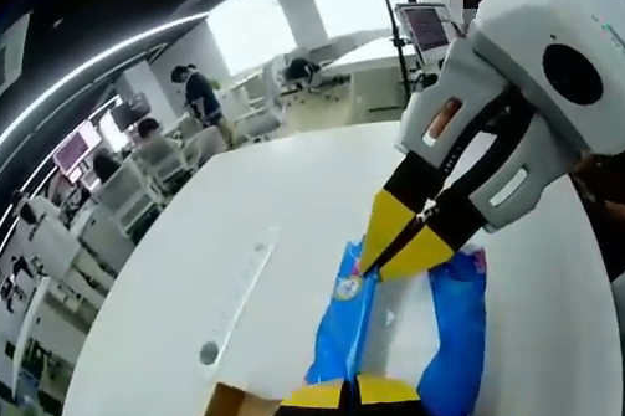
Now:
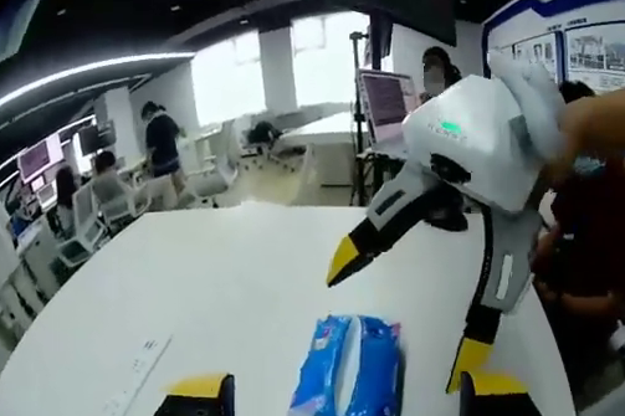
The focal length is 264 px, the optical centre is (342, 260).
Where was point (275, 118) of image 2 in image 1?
[308, 53]
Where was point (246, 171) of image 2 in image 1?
[290, 108]
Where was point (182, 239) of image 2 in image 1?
[262, 166]
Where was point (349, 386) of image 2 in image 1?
hidden
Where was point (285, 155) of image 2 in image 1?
[326, 87]
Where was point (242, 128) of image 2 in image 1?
[278, 68]
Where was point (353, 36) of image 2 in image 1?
out of view
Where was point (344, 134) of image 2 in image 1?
[386, 59]
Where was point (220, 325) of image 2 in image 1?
[323, 220]
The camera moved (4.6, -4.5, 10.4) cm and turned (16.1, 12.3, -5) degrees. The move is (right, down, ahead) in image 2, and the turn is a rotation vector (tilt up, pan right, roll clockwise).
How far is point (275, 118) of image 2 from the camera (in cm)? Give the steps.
Match in image 1: (308, 53)
Lens distortion: too large to triangulate
Estimated depth ≈ 408.8 cm
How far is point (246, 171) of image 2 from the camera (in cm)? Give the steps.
Match in image 1: (290, 108)
Lens distortion: too large to triangulate
Estimated depth ≈ 374.7 cm
